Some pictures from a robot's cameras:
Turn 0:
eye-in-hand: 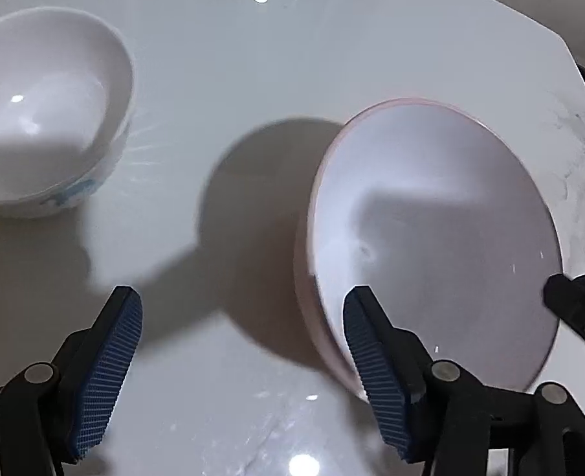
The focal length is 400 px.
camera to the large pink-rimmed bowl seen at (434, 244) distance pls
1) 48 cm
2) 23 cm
2) 23 cm
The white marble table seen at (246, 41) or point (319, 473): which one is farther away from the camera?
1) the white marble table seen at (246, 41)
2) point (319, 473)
1) the white marble table seen at (246, 41)
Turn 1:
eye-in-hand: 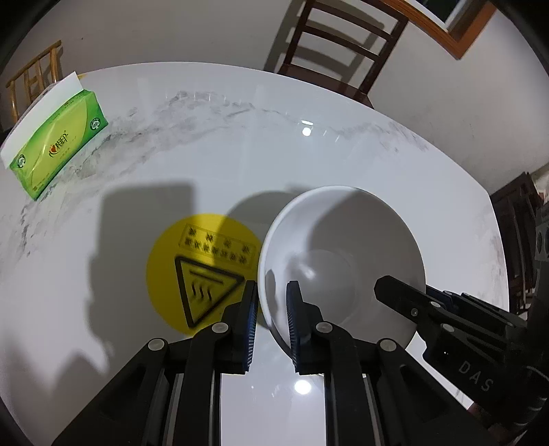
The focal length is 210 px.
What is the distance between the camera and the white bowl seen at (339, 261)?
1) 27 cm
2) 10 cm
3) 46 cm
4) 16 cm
4) 16 cm
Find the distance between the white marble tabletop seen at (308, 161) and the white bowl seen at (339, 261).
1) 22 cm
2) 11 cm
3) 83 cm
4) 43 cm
2) 11 cm
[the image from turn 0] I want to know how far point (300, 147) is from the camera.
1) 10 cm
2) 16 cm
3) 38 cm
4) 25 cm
4) 25 cm
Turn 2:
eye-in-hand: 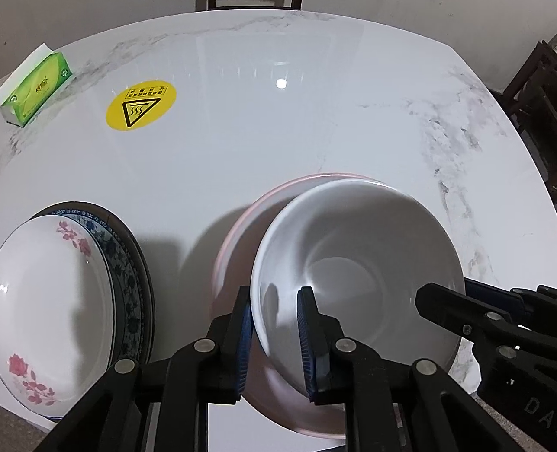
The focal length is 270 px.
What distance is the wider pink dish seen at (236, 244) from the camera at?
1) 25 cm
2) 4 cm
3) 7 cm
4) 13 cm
4) 13 cm
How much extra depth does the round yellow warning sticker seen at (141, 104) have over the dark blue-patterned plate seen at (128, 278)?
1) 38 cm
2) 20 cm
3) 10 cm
3) 10 cm
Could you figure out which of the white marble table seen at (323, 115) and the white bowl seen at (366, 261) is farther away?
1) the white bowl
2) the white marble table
2) the white marble table
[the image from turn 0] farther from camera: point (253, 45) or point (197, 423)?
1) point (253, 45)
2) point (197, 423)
1) point (253, 45)
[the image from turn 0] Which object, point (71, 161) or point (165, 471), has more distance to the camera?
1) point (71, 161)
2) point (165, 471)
1) point (71, 161)
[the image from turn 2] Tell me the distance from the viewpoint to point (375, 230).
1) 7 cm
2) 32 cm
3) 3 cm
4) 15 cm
4) 15 cm
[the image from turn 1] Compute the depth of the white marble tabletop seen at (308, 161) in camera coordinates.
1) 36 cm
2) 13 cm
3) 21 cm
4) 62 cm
3) 21 cm
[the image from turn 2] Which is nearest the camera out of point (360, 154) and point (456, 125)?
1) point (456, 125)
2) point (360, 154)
2) point (360, 154)
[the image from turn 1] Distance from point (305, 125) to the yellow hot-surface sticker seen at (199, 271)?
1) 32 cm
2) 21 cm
2) 21 cm
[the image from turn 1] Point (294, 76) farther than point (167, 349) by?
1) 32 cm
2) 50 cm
2) 50 cm
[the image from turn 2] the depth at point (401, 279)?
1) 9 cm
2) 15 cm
2) 15 cm
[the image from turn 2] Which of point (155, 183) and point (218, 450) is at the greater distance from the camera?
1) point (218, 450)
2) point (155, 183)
2) point (155, 183)
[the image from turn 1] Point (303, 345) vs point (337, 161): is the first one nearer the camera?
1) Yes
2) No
1) Yes
